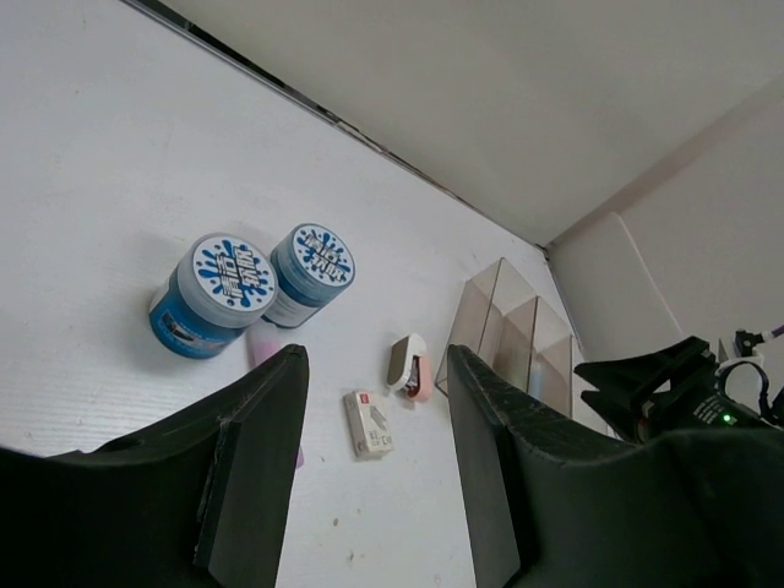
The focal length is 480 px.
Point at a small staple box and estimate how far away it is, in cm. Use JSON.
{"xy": [369, 423], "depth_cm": 40.0}
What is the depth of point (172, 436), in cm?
7.8
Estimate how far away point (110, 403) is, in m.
0.28
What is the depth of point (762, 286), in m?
0.73
